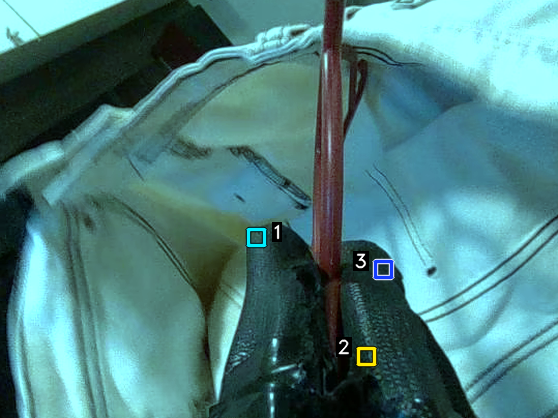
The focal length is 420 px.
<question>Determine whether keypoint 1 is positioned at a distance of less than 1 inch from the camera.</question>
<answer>No</answer>
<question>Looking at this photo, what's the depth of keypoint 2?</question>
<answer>About 2.4 inches</answer>
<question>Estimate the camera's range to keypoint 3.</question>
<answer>About 3.1 inches</answer>
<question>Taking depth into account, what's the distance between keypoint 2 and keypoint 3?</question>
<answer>About 0.9 inches</answer>
